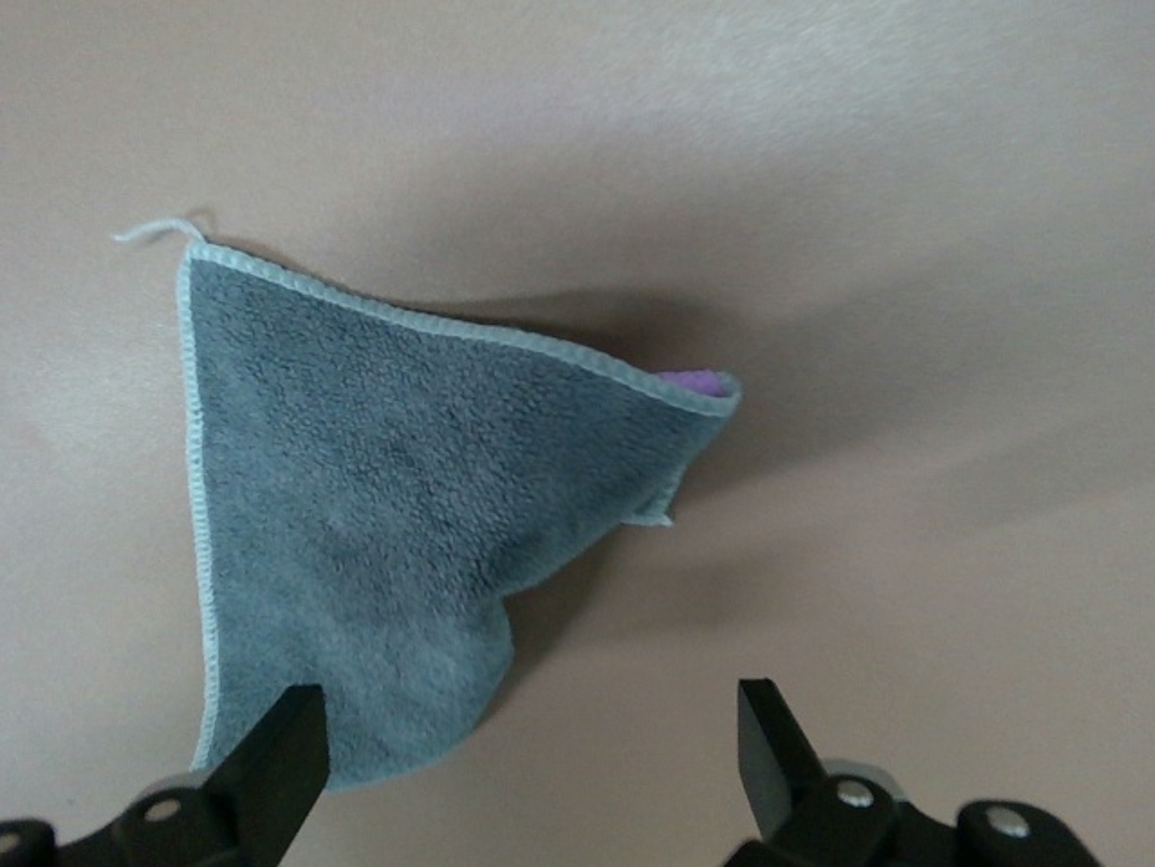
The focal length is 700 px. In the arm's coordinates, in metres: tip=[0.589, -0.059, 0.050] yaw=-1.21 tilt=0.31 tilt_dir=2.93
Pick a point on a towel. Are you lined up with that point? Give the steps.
Towel: at (399, 468)
Going straight down, the gripper lands at: (577, 556)
Gap right in the picture ≈ -0.046 m
Gap up in the picture ≈ 0.036 m
Picture right, in the arm's axes = (cos(yaw), sin(yaw)) = (cos(-1.21), sin(-1.21)) = (0.353, -0.936)
Picture up, in the arm's axes = (-sin(yaw), cos(yaw)) = (0.936, 0.353)
Move = gap right × picture right + gap up × picture up = -0.046 × (0.353, -0.936) + 0.036 × (0.936, 0.353) = (0.017, 0.056) m
Goal = tip + move = (0.589, -0.059) + (0.017, 0.056) = (0.606, -0.003) m
Distance to move = √(0.017² + 0.056²) = 0.059 m
Lined up (within 0.02 m)? 0.059 ≥ 0.02, so no
